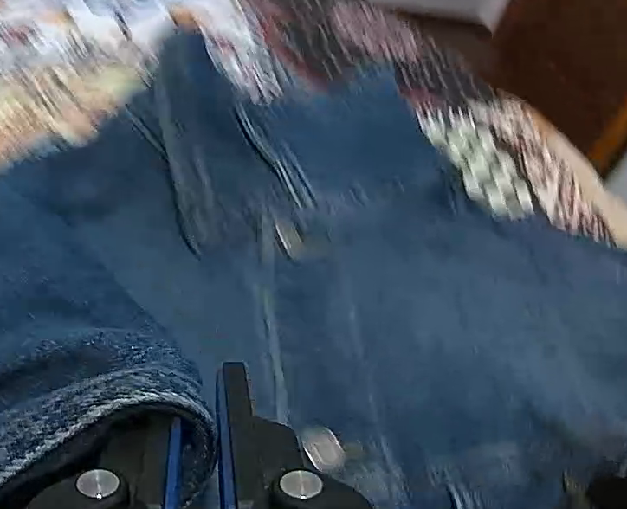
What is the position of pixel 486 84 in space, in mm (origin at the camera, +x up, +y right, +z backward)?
(159, 171, -472)

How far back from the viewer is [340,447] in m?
0.20

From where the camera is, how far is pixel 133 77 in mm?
263

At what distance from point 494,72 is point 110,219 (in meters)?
2.03

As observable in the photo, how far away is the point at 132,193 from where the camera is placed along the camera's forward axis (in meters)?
0.22

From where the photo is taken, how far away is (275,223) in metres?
0.25

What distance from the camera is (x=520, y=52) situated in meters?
1.98

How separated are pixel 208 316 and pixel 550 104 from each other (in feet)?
6.65

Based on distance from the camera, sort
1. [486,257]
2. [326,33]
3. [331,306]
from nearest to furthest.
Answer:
[331,306]
[486,257]
[326,33]

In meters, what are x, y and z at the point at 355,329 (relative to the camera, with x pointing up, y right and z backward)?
(-0.034, 0.020, -0.239)

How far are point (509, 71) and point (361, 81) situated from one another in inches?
77.59

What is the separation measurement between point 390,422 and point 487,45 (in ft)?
7.29

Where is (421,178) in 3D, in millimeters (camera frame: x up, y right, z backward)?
(44, 64, -304)

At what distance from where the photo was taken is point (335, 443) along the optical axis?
20.2 centimetres

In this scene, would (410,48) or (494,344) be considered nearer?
(494,344)

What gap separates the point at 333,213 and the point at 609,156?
1.18 m

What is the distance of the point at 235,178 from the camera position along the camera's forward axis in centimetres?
23.5

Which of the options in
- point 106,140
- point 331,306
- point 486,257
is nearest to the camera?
point 106,140

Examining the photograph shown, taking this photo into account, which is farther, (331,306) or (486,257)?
(486,257)

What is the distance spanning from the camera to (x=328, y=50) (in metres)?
0.40

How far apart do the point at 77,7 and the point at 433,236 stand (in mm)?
267

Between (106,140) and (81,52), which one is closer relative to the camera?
(106,140)

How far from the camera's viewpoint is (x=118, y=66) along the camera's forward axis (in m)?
0.27
